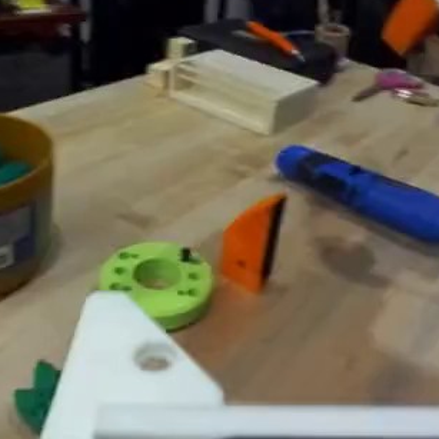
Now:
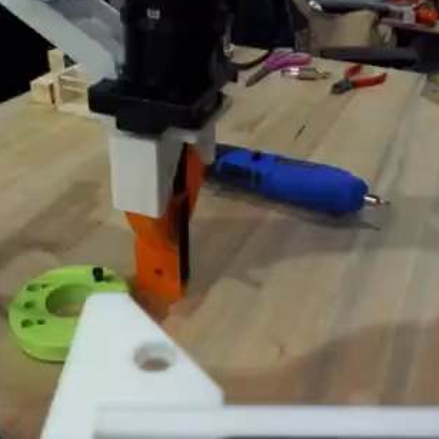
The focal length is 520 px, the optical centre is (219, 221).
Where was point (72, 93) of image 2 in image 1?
[185, 82]
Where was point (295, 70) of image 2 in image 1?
[405, 93]
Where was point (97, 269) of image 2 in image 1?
[185, 250]
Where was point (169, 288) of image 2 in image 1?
[249, 281]
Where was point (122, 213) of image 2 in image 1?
[215, 202]
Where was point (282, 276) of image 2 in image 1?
[362, 293]
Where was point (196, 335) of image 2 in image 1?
[267, 332]
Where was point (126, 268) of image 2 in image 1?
[212, 254]
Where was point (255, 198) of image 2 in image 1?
[345, 211]
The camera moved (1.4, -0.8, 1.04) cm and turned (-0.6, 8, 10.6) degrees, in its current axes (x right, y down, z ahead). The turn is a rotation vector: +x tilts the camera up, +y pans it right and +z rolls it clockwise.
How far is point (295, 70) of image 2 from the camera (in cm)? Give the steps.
Match in image 1: (405, 93)
Lens distortion: small
Corrected for the turn = (405, 93) rotated by (0.6, -8, -10.6) degrees = (301, 67)
Disparity in x = 301 - 295 = 6 px, too small to triangulate
Depth by eye ≈ 89.7 cm
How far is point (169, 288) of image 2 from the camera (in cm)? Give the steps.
Match in image 1: (249, 281)
Lens distortion: small
Corrected for the turn = (249, 281) rotated by (0.6, -8, -10.6) degrees = (187, 276)
Disparity in x = 187 - 169 = 18 px
Pixels from centre = 187 - 219 = -32 px
Depth = (focal length · move right - pixels from centre · move ahead) / disparity = (520 · 1.4 - (-32) · 1.04) / 18 = (728 - (-33.28)) / 18 = 761.28 / 18 = 42.3 cm
